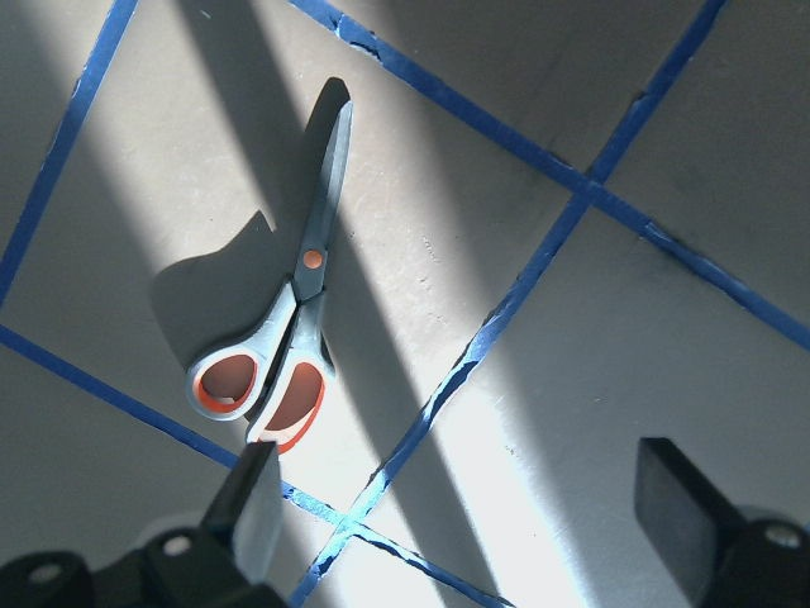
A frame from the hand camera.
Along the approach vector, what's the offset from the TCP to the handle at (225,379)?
6.4 inches from the fingertips.

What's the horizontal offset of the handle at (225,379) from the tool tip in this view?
Something like 4.7 inches left.

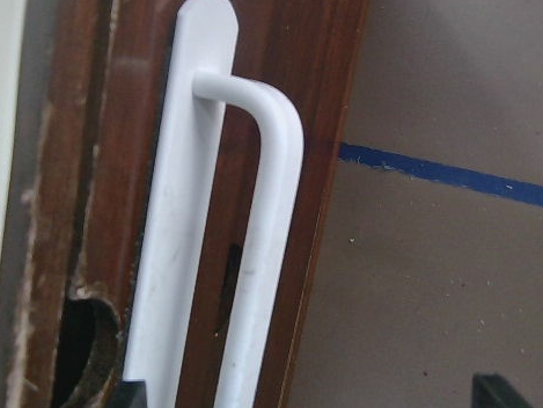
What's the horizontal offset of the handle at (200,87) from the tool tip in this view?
Something like 1.2 inches left.

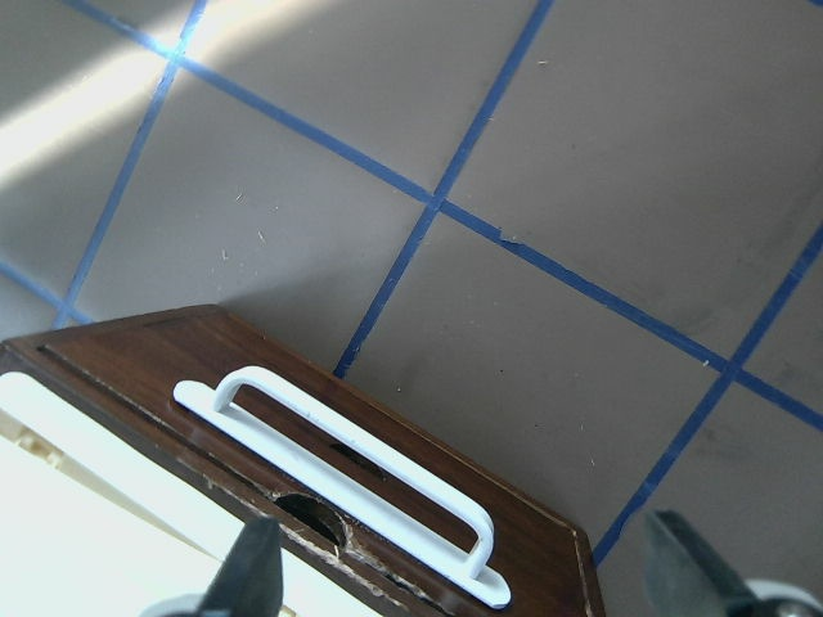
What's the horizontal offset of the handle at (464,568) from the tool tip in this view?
Something like 0.5 inches right.

